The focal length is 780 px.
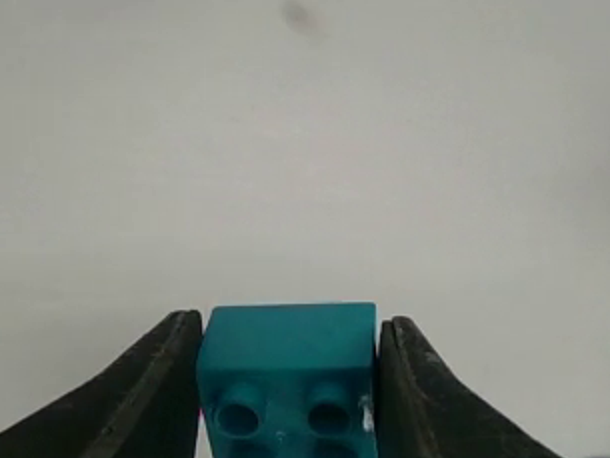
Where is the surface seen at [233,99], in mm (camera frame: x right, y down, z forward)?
(-32, -58, 349)

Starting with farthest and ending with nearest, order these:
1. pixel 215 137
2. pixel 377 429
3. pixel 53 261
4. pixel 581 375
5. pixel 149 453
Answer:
pixel 581 375
pixel 215 137
pixel 53 261
pixel 377 429
pixel 149 453

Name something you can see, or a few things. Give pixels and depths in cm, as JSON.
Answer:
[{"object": "teal lego", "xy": [289, 397], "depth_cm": 13.3}]

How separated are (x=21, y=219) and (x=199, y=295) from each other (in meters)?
0.084

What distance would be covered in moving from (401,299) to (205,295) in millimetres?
109

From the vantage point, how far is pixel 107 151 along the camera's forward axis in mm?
325

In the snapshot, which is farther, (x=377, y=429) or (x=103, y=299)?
(x=103, y=299)

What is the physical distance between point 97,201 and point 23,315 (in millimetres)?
55

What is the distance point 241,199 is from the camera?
1.170 feet

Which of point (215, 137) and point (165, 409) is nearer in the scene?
point (165, 409)

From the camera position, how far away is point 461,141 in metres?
0.413

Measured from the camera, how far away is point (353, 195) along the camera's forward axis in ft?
1.264

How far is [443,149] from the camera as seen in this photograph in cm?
40.8

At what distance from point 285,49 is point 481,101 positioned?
0.118 m

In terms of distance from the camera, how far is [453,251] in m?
0.420

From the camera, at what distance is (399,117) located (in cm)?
39.2

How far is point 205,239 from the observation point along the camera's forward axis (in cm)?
35.1

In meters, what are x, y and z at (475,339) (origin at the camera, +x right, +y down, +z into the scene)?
(0.095, 0.062, 0.436)
